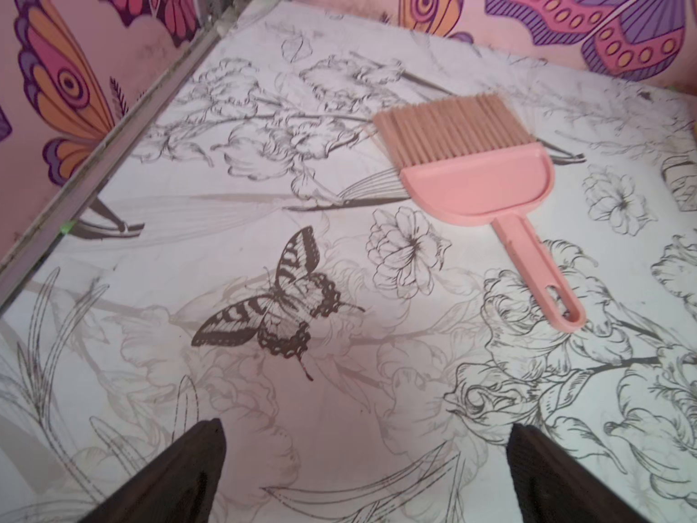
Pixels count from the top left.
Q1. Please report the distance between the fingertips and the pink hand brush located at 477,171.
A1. Around 198 mm.

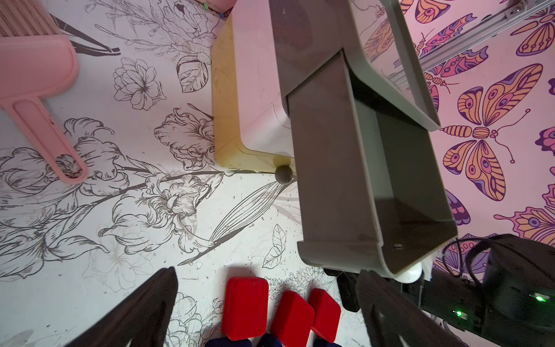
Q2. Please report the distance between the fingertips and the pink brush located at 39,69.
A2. Around 272 mm.

